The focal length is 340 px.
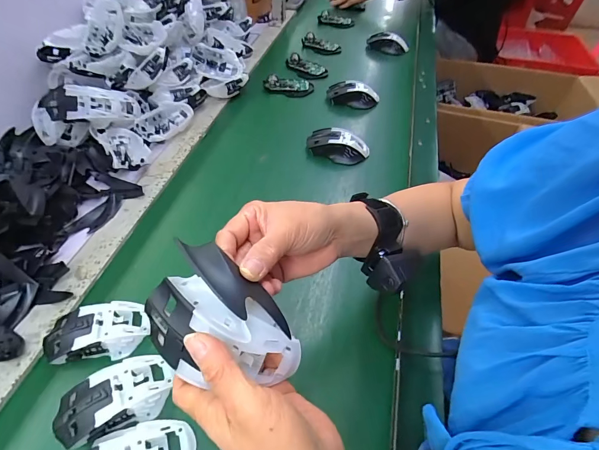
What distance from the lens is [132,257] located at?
49.8cm

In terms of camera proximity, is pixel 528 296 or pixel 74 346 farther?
pixel 74 346

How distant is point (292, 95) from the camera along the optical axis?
30.35 inches

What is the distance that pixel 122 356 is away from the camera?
388 mm

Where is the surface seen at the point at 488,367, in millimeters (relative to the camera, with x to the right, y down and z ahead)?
(130, 98, 234)

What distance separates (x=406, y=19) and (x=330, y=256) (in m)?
1.14

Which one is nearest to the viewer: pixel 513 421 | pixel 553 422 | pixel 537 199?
pixel 553 422

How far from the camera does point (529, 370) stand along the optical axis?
20.5 cm

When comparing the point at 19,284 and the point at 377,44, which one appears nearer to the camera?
the point at 19,284

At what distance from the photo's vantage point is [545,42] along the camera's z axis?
191.4 centimetres

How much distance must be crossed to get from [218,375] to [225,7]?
3.058 ft

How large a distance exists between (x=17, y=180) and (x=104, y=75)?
0.24 m

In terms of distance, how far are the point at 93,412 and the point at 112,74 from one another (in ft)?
1.86

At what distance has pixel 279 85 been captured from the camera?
2.558ft

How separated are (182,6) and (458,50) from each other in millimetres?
1008

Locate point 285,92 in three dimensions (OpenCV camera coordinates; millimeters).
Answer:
(-32, -304, 773)

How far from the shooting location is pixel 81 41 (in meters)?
0.64

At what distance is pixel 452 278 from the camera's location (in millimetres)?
810

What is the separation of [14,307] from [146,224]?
187 mm

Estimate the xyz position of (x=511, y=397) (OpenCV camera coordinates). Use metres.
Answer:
(0.134, 0.109, 0.214)

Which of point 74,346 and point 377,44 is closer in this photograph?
point 74,346

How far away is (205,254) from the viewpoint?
0.24 m

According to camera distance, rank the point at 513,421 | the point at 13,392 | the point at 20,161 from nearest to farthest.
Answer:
the point at 513,421 < the point at 13,392 < the point at 20,161
